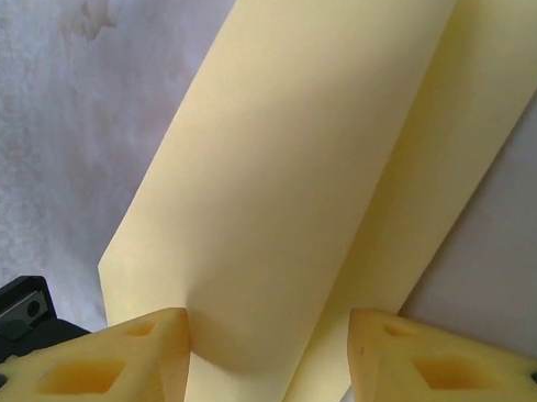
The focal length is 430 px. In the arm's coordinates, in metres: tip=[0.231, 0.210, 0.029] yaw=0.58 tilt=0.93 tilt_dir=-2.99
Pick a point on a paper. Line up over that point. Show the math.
Paper: at (515, 17)
Spot straight below the gripper: (283, 325)
Gap right in the image ≈ 0.039 m
Gap up in the image ≈ 0.062 m
Image right, in the arm's axes = (cos(yaw), sin(yaw)) = (cos(0.58), sin(0.58)) = (0.836, 0.548)
Image up, in the arm's axes = (-sin(yaw), cos(yaw)) = (-0.548, 0.836)
Move = gap right × image right + gap up × image up = 0.039 × (0.836, 0.548) + 0.062 × (-0.548, 0.836) = (-0.001, 0.073) m
Target = tip + move = (0.231, 0.210) + (-0.001, 0.073) = (0.230, 0.283) m
Length of the move = √((-0.001)² + 0.073²) = 0.073 m
Lined up before the move (within 0.02 m)? 0.073 ≥ 0.02, so no
